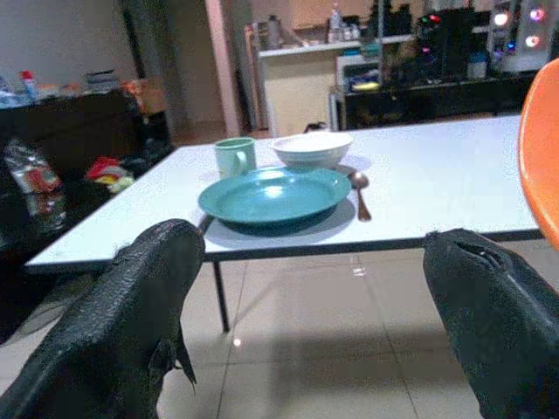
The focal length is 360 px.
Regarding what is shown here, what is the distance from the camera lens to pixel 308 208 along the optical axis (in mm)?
491

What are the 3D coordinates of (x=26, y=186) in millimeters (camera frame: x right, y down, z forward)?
(-1147, -110, 1593)

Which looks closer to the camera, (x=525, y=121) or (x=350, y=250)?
(x=525, y=121)

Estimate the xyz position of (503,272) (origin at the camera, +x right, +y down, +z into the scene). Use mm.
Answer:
(44, 12, 70)

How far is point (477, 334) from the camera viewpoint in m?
0.076

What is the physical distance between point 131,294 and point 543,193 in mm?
211

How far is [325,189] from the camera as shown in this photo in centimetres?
53.2

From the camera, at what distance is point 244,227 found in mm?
499

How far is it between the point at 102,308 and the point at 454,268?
0.241ft

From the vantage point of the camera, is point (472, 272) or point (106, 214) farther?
point (106, 214)

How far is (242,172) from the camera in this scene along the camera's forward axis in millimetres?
641

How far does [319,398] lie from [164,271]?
3.268 feet

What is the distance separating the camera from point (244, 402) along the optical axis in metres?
0.957

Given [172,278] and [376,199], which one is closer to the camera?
[172,278]

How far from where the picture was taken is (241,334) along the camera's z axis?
1.186 m

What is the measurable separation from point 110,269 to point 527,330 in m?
0.081

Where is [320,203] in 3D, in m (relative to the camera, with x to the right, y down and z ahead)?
(0.053, -0.009, 0.489)

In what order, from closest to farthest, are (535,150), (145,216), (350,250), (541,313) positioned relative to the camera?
(541,313) → (535,150) → (350,250) → (145,216)

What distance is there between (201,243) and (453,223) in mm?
413

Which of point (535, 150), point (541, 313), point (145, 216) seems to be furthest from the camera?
point (145, 216)

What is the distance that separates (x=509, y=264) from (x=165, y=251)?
0.236 ft

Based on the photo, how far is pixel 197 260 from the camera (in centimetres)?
10.2

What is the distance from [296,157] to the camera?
59.7 centimetres
